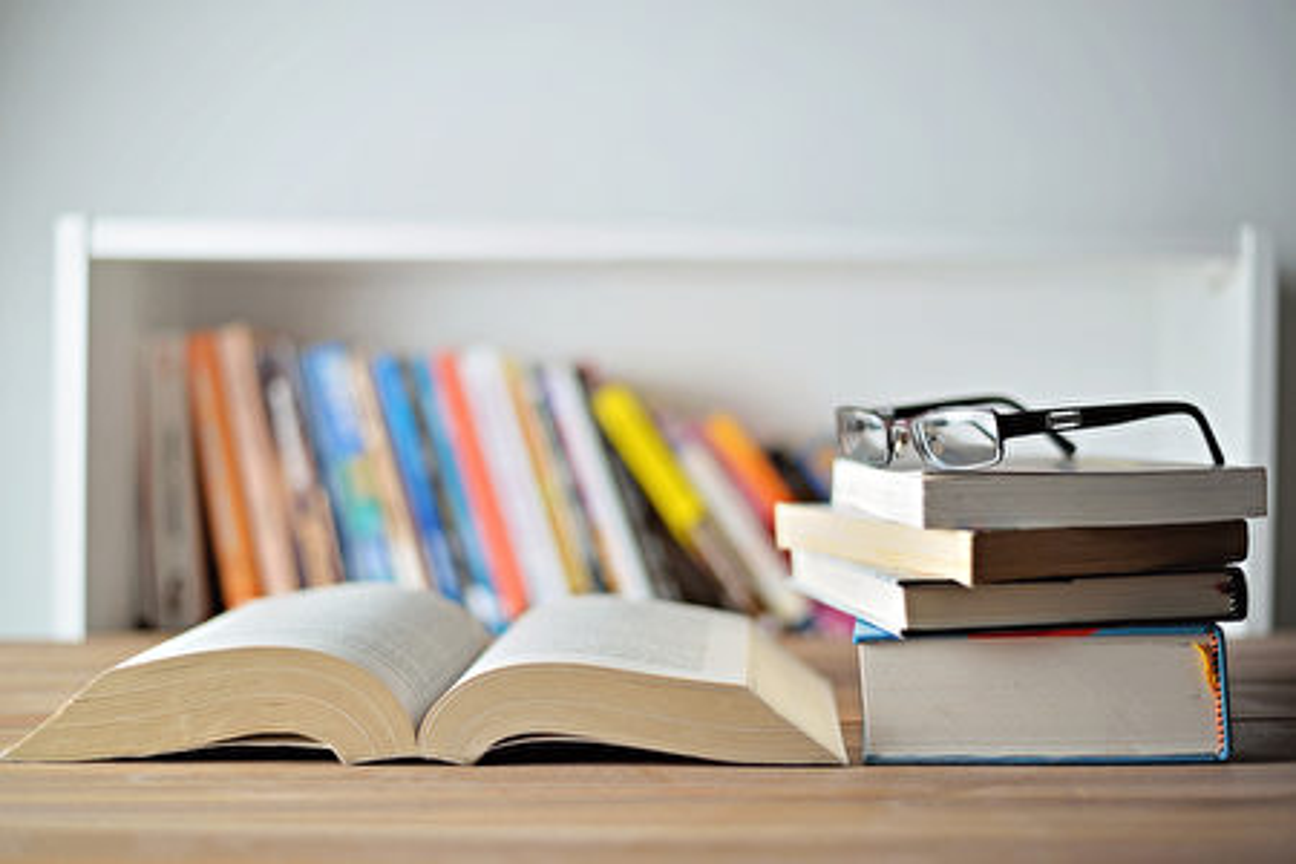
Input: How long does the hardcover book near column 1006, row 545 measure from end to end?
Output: Approximately 21.6 centimeters.
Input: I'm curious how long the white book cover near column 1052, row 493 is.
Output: 19.5 centimeters end to end.
